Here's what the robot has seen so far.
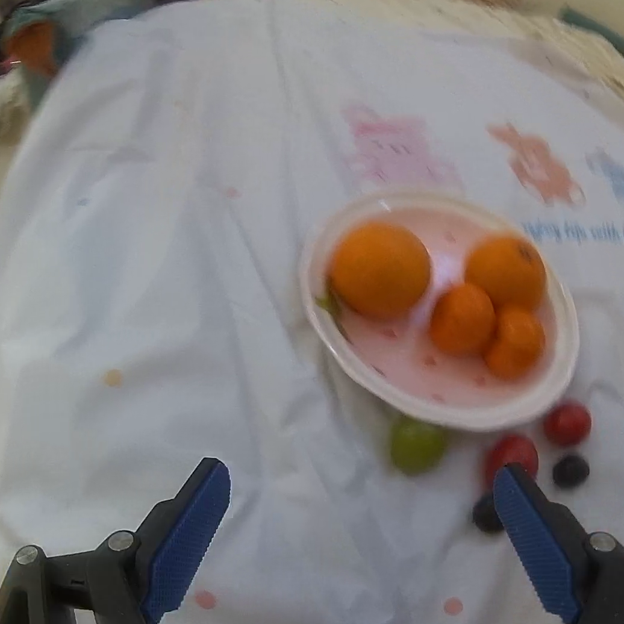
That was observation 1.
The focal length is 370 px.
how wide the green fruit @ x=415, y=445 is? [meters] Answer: About 0.032m.
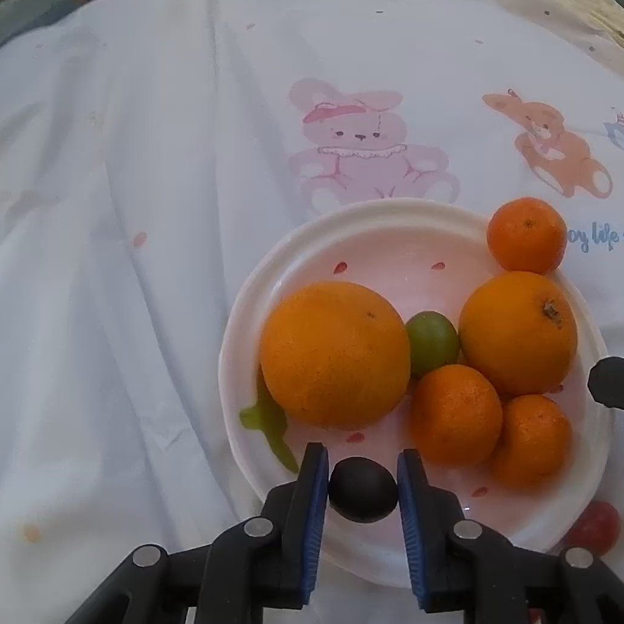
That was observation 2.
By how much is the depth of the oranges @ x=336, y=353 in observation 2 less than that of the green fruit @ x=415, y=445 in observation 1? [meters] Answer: 0.056m.
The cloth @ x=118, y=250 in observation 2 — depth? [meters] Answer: About 0.175m.
